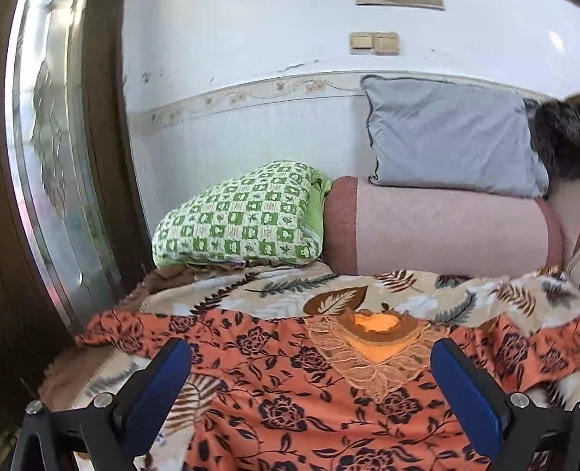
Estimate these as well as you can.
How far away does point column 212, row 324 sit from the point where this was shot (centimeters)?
Close to 54.5 centimeters.
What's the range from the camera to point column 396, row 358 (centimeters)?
44.3 centimeters.
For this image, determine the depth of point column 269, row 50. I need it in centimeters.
The depth is 90.5 centimeters.
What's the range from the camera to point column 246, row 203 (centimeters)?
It's 78.2 centimeters away.
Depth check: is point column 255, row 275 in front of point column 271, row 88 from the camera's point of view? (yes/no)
Yes.
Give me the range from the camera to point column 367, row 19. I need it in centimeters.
I'd estimate 77.6 centimeters.
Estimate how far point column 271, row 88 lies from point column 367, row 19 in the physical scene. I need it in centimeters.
45.1 centimeters
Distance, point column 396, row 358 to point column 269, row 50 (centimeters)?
About 106.6 centimeters apart.
